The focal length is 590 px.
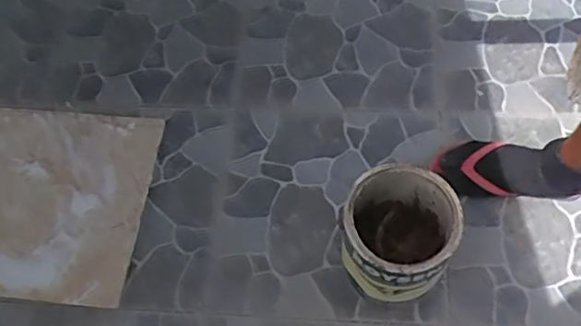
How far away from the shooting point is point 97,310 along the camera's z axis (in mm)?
936

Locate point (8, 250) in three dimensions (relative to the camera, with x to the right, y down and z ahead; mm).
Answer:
(-472, 146, 981)

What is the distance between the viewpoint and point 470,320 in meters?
0.894

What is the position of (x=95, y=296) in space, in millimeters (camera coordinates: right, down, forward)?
(-315, 215, 945)

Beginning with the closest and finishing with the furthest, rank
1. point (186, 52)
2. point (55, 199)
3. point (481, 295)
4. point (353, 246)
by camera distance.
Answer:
point (353, 246)
point (481, 295)
point (55, 199)
point (186, 52)

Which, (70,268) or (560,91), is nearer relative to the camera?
(70,268)

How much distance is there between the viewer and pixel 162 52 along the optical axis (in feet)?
3.700

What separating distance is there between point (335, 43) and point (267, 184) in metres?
0.326

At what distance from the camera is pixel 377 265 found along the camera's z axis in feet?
2.489

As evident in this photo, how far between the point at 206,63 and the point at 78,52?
244 millimetres

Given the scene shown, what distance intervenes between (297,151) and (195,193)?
19.5cm

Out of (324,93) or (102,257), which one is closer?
(102,257)

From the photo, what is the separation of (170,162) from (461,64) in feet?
1.878

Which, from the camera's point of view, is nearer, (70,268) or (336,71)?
(70,268)

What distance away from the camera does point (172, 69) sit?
3.672 feet

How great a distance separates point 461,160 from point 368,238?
0.715 feet

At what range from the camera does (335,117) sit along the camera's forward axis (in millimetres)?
1064

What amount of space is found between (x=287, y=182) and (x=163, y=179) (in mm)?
218

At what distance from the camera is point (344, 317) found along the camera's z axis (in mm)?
912

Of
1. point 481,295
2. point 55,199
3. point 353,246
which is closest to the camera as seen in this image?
point 353,246

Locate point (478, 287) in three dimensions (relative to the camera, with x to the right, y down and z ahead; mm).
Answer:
(294, 196, 919)

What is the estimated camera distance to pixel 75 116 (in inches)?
41.92

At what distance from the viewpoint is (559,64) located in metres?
1.111
